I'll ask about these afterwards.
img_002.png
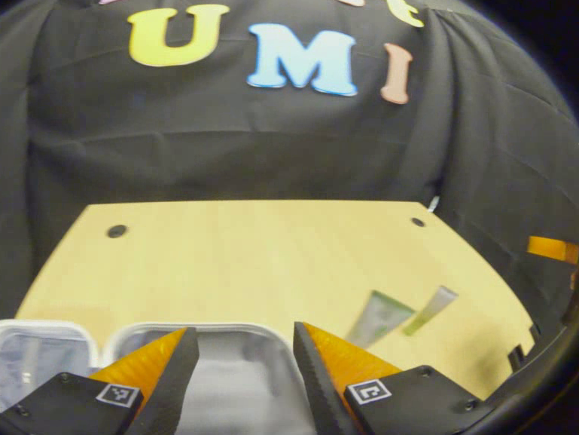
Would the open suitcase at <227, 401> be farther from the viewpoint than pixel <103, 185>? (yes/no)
no
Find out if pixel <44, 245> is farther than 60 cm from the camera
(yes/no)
yes
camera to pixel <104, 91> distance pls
about 61.5 cm
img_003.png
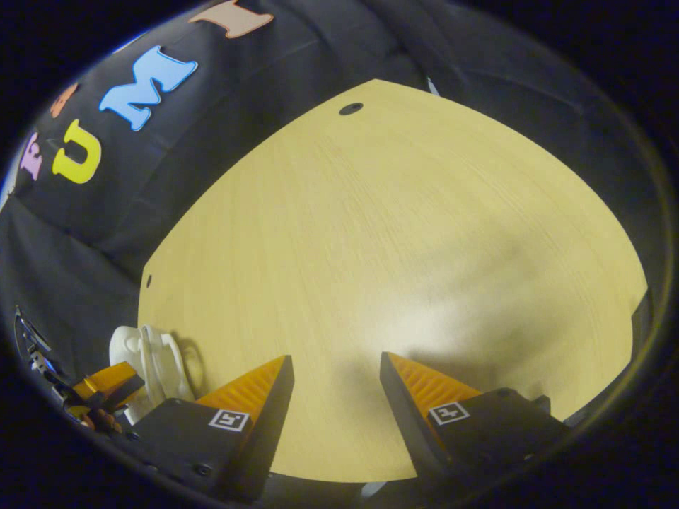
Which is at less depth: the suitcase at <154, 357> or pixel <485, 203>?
pixel <485, 203>
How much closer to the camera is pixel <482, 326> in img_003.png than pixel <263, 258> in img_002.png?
38.9 cm
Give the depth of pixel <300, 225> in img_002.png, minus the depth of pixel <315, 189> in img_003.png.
37.3 cm
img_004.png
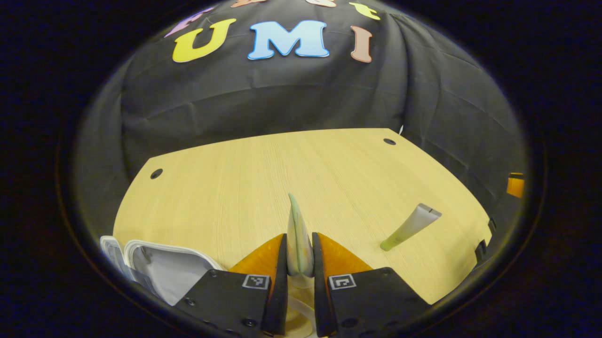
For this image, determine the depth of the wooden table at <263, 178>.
about 38.7 cm
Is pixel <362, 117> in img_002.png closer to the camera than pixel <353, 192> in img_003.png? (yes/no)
no
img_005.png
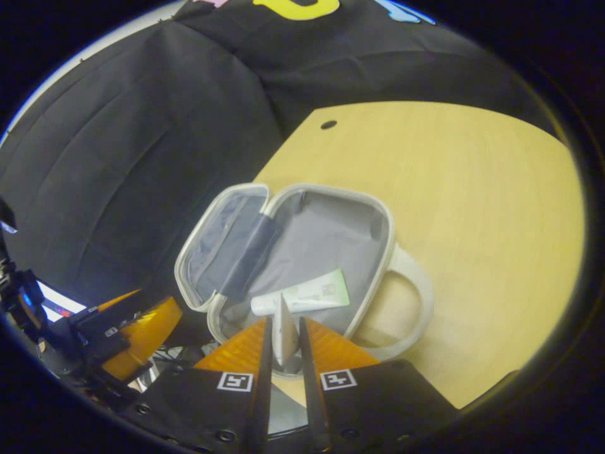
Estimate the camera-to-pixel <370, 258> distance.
about 26.2 cm
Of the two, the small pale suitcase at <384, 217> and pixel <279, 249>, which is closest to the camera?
the small pale suitcase at <384, 217>
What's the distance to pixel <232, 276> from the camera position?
about 28.4 cm
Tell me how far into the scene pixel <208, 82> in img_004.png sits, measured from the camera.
about 55.4 cm
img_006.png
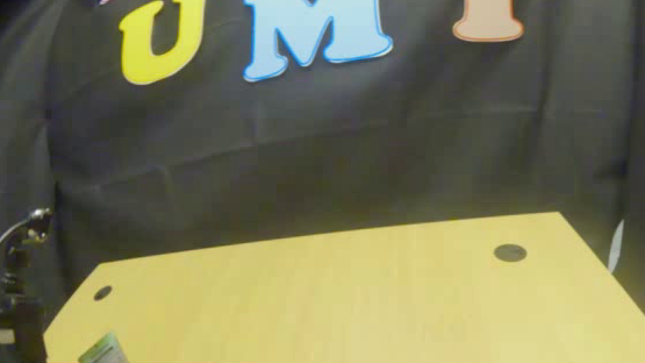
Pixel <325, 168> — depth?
about 86.0 cm
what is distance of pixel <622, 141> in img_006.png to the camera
about 67.6 cm
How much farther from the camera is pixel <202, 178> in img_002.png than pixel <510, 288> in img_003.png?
76.5 cm
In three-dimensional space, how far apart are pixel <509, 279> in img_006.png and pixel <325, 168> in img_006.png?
about 51.9 cm
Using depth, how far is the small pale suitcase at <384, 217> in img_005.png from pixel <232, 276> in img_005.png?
about 23.3 cm
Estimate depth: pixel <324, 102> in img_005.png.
about 70.3 cm
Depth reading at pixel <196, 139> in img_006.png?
about 91.7 cm
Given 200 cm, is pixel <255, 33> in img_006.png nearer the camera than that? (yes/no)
yes
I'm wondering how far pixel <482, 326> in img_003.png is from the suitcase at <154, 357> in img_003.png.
about 44.5 cm
